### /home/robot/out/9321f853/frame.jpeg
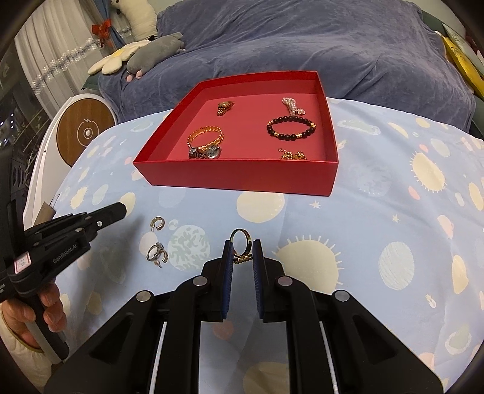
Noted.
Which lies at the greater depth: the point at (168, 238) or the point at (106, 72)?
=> The point at (106, 72) is the farther one.
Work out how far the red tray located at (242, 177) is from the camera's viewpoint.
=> Roughly 7.4 inches from the viewpoint.
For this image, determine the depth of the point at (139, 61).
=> Roughly 30.8 inches.
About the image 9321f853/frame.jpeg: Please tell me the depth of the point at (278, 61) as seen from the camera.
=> 23.3 inches.
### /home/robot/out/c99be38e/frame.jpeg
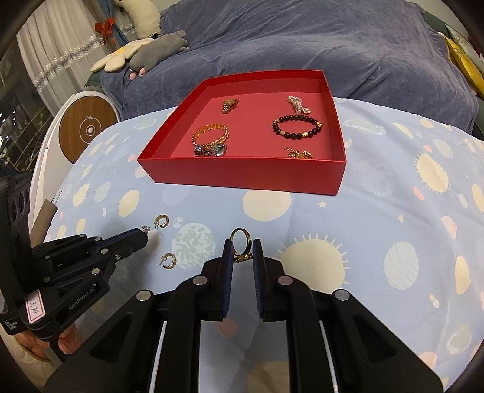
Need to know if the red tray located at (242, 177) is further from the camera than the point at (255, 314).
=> Yes.
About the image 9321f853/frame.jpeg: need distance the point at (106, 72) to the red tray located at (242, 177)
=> roughly 51.7 inches
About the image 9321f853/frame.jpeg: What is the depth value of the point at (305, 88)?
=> 11.6 inches or so.
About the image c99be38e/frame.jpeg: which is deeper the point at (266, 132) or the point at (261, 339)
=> Farther: the point at (266, 132)
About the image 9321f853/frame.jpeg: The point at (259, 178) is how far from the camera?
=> Around 7.2 inches.
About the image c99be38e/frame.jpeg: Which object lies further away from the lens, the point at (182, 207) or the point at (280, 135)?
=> Looks like the point at (280, 135).
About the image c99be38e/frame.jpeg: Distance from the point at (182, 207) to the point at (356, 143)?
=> About 9.3 inches, straight-line.
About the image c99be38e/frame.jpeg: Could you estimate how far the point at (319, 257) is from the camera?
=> The depth is 5.8 inches.
